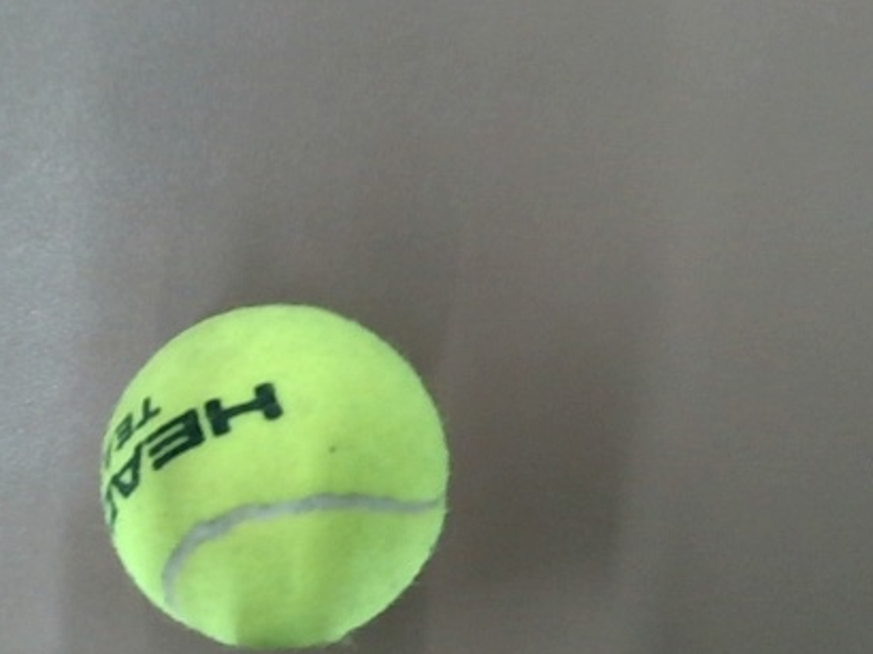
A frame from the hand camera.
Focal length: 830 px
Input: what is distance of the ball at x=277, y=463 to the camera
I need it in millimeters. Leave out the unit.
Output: 136
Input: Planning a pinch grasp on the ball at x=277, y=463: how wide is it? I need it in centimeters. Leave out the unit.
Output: 6.3
